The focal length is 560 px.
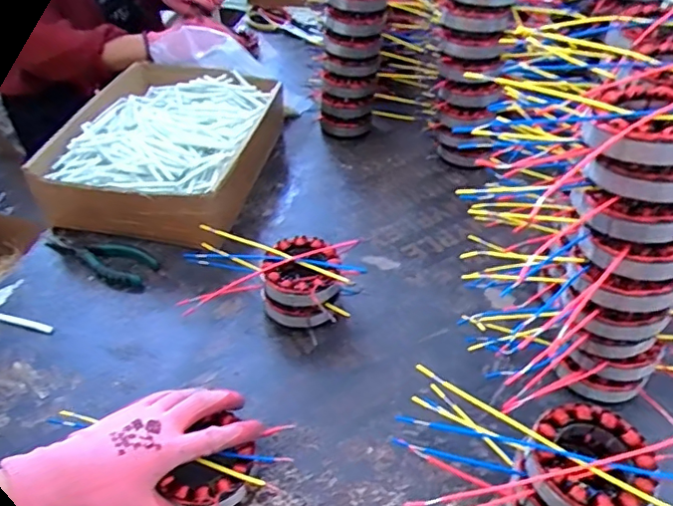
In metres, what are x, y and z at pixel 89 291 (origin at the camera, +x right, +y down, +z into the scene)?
(-0.290, 0.045, 0.653)

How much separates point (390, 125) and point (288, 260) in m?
0.42

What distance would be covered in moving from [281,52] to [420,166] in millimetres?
490

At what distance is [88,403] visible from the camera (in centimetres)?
53.5

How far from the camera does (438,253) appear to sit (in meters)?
0.70

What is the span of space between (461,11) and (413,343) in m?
0.43

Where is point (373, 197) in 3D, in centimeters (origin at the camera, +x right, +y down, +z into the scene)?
(5.3, -7.9, 79.4)

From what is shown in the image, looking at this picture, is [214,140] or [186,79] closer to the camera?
[214,140]

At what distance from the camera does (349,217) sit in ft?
2.50

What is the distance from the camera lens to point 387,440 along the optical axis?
1.682 ft

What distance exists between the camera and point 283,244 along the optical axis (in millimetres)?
607

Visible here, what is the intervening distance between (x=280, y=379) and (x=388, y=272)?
0.20 meters

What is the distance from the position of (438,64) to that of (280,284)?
0.40 metres

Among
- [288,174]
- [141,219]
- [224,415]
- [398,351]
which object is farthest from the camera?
[288,174]

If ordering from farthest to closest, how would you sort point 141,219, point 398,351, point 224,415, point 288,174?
point 288,174 → point 141,219 → point 398,351 → point 224,415

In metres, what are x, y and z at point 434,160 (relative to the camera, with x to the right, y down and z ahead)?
(0.151, -0.141, 0.856)

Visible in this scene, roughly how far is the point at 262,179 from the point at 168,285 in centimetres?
27.8

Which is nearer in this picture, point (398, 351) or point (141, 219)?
point (398, 351)

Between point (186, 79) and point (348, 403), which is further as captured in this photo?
point (186, 79)

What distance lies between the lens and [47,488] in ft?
1.27

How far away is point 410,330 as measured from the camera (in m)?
0.61

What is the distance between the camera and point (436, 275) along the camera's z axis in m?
0.68

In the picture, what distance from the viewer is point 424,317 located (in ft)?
2.04
